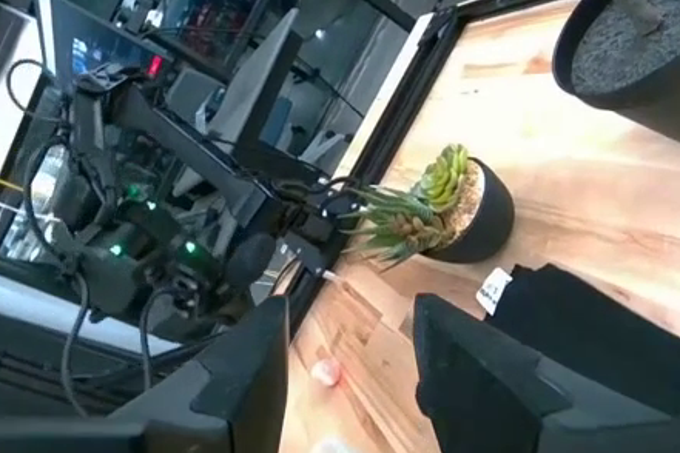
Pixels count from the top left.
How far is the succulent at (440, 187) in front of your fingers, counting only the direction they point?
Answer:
approximately 34.7 centimeters
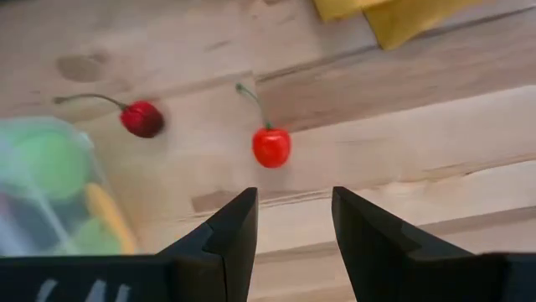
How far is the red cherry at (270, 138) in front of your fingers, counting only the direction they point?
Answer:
approximately 5.5 centimeters
